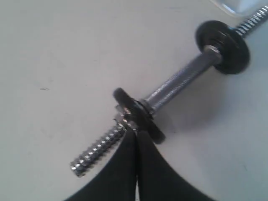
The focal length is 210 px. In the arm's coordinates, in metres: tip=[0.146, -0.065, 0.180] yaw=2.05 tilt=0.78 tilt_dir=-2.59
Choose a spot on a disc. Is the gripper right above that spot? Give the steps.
Disc: pixel (140, 119)
Going straight down, the gripper lands at: (143, 167)
Error right in the image ≈ 0.000 m
Error up in the image ≈ 0.044 m
Image right, in the arm's axes = (cos(yaw), sin(yaw)) = (cos(2.05), sin(2.05)) = (-0.461, 0.887)
Image up, in the arm's axes = (-sin(yaw), cos(yaw)) = (-0.887, -0.461)
Move = error right × image right + error up × image up = 0.000 × (-0.461, 0.887) + 0.044 × (-0.887, -0.461) = (-0.039, -0.020) m
Target = tip + move = (0.146, -0.065) + (-0.039, -0.020) = (0.107, -0.085) m
Distance to move = √((-0.039)² + (-0.020)²) = 0.044 m
Lined up (within 0.02 m)? 0.044 ≥ 0.02, so no
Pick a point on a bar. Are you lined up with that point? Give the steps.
Bar: pixel (176, 83)
Going straight down, the gripper lands at: (143, 167)
Error right in the image ≈ 0.046 m
Error up in the image ≈ 0.099 m
Image right, in the arm's axes = (cos(yaw), sin(yaw)) = (cos(2.05), sin(2.05)) = (-0.461, 0.887)
Image up, in the arm's axes = (-sin(yaw), cos(yaw)) = (-0.887, -0.461)
Move = error right × image right + error up × image up = 0.046 × (-0.461, 0.887) + 0.099 × (-0.887, -0.461) = (-0.109, -0.005) m
Target = tip + move = (0.146, -0.065) + (-0.109, -0.005) = (0.037, -0.070) m
Distance to move = √((-0.109)² + (-0.005)²) = 0.109 m
Lined up (within 0.02 m)? 0.109 ≥ 0.02, so no
